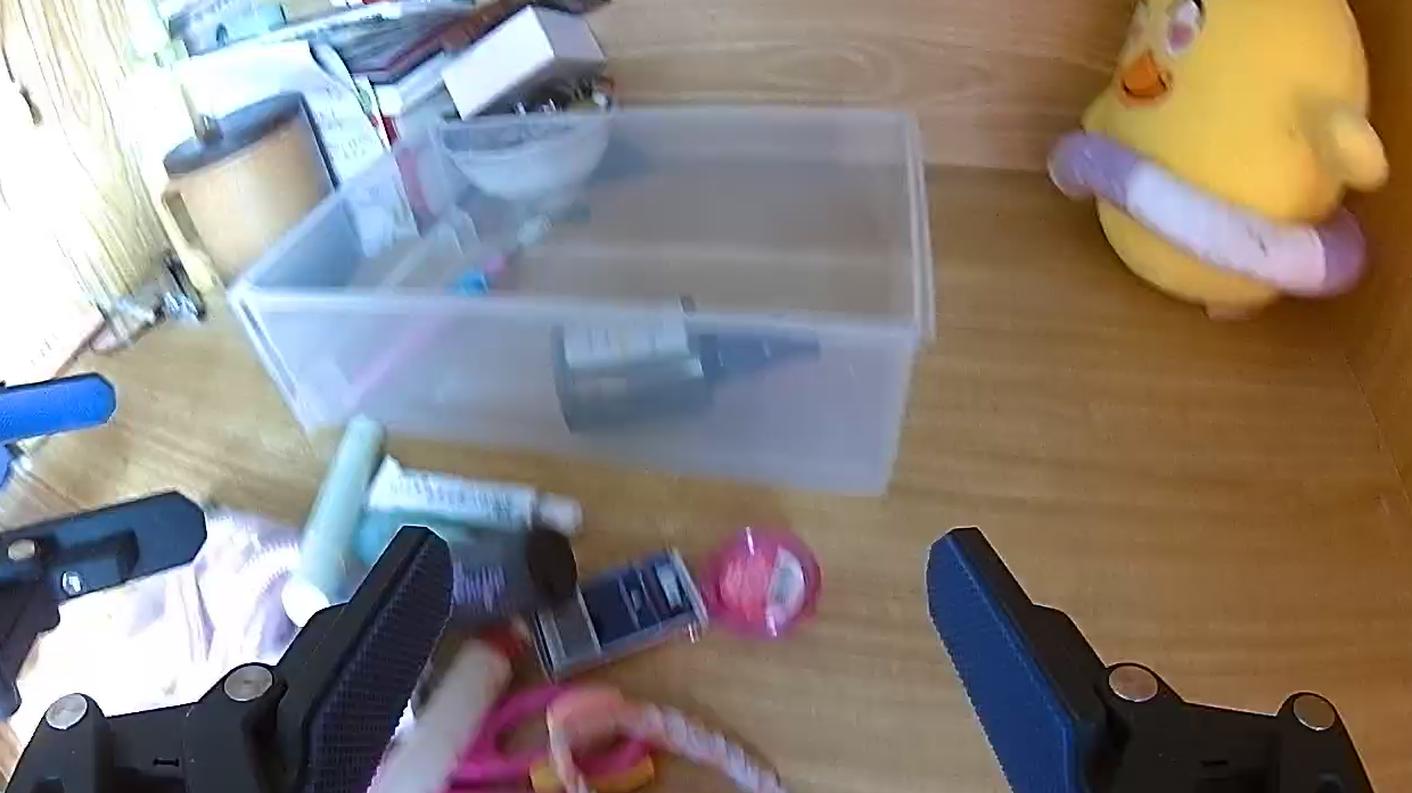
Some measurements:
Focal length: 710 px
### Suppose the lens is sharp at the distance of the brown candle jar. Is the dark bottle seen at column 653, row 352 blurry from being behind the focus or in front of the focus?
In front of the focus

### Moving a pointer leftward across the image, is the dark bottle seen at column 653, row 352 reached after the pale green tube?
No

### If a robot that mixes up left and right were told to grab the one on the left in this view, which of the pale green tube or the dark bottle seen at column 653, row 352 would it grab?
The dark bottle

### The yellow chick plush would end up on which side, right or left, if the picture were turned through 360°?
Right

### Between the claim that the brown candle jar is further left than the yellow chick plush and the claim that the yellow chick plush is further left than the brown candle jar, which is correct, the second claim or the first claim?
The first claim

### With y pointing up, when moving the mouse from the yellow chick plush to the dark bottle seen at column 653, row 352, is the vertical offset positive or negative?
Negative

